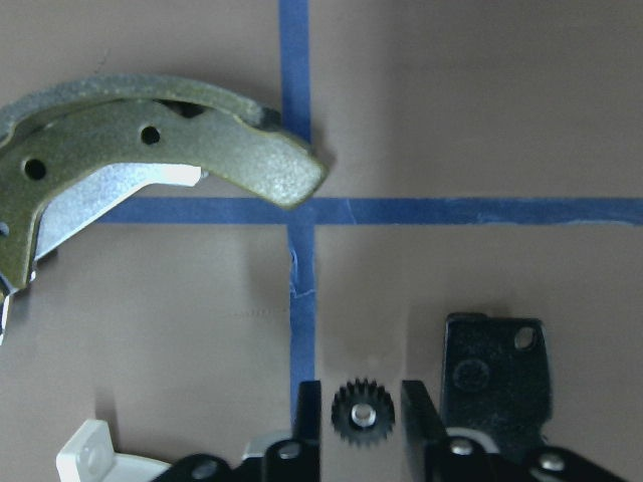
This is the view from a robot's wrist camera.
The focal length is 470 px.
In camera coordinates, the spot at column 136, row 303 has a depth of 18.3 centimetres.
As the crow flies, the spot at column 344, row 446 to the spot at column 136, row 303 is 10.3 centimetres.
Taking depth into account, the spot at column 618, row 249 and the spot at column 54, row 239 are 20.4 centimetres apart.
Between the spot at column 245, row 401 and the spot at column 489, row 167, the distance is 13.2 centimetres.
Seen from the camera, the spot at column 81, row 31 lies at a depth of 16.1 centimetres.
